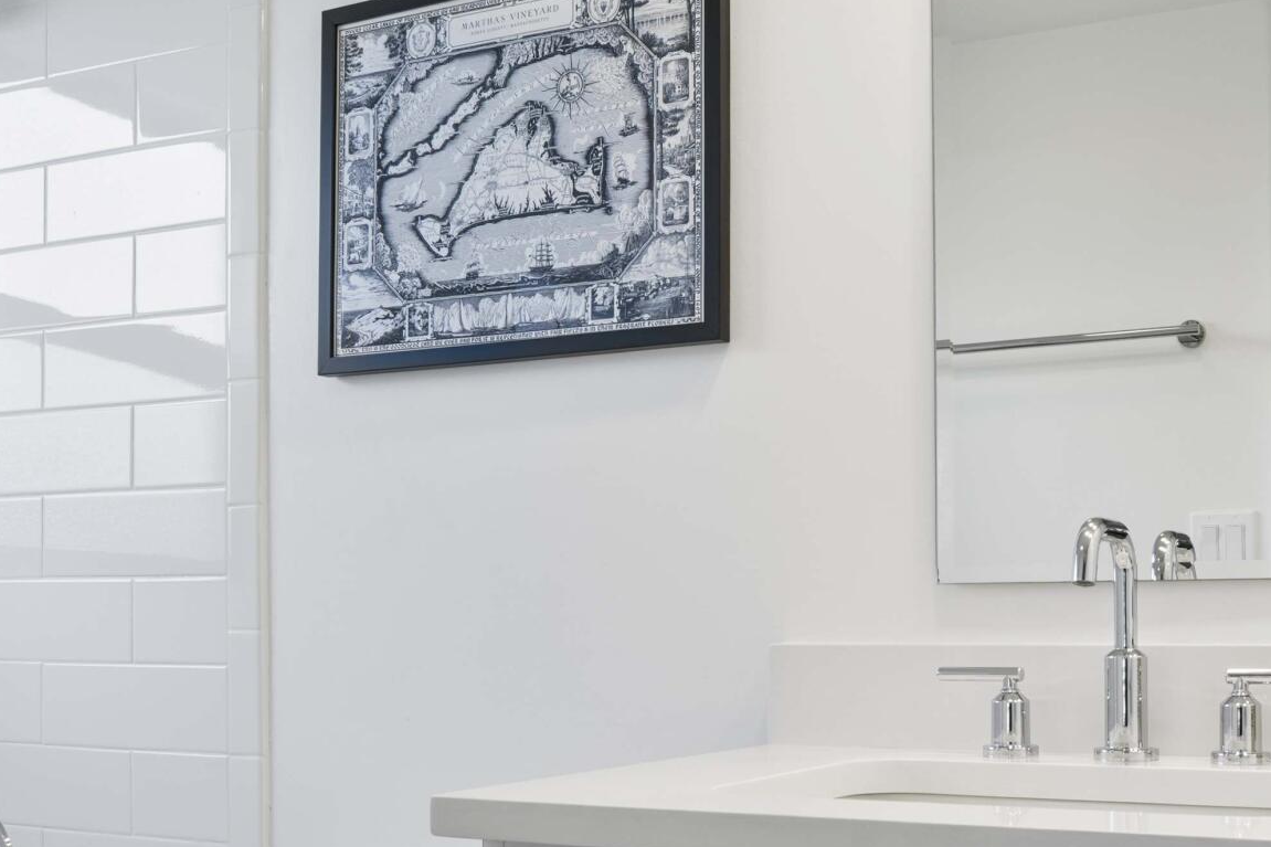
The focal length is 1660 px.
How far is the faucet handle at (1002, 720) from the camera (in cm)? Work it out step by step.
Opposite edges: (937, 668), (1034, 754)
Physical span ≈ 11.7 cm
Span in the image = √((1034 - 937)² + (754 - 668)²) = 130 px
Distance = focal length · physical span / span in the image = 1660 · 11.7 / 130 = 149.4 cm
